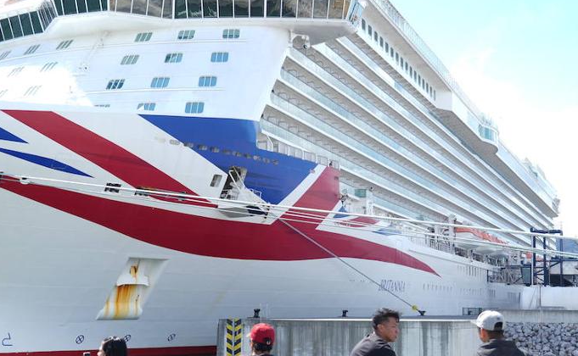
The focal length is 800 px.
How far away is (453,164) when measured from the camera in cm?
3860

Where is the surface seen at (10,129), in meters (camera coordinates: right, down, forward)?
(-5.41, -0.95, 15.44)

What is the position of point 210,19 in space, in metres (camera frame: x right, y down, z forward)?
(-2.10, -4.21, 21.39)

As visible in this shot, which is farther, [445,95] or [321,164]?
[445,95]

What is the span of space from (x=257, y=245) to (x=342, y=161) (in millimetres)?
7400

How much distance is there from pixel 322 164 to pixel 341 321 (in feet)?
17.1

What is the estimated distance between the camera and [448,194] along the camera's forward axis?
36703 mm

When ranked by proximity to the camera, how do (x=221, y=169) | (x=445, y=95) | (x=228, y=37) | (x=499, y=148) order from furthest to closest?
(x=499, y=148) → (x=445, y=95) → (x=228, y=37) → (x=221, y=169)

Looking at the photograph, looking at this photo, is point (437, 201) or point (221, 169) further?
point (437, 201)

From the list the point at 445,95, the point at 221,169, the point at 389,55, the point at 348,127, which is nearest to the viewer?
the point at 221,169

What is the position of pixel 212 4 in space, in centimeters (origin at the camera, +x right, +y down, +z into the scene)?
(-203, -459, 2138)

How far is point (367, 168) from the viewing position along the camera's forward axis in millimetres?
28198

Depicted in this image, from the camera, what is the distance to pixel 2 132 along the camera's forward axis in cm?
1543

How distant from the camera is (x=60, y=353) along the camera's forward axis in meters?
17.4

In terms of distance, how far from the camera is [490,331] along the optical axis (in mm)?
4786

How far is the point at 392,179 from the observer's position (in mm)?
30066

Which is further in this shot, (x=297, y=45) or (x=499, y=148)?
(x=499, y=148)

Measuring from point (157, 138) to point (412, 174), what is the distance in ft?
56.7

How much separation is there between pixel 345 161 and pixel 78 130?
39.8 ft

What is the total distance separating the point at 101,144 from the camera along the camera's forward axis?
53.2ft

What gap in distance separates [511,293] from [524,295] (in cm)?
167

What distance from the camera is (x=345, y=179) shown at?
26157 mm

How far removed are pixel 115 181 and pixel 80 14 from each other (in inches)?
259
